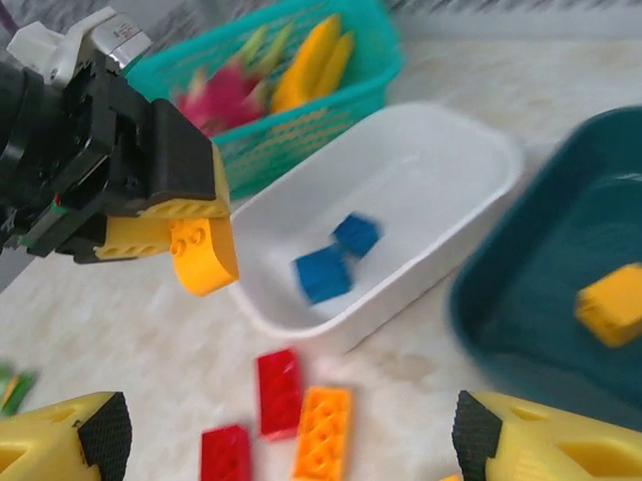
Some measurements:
Q1. Which way, and how far, should the hand shift sideways to be centered on the red lego located at x=224, y=457? Round it.
A1. 5 cm to the left.

Q2. Which way, and how far, should the hand shift sideways to be centered on the yellow brick located at x=619, y=307? Round it.
A2. 21 cm to the right.

Q3. Which way, and how far, should the hand shift sideways to be centered on the orange-yellow brick located at x=327, y=406? Round it.
A3. 3 cm to the right.

Q4. How much up-down offset separates the red lego located at x=224, y=457 from the TCP's approach line in the tool frame? Round it.
A4. 21 cm down.

Q5. Compute the distance along the gripper's forward axis from the finger tips to the red lego located at x=224, y=457. Round it.
A5. Around 16 cm.

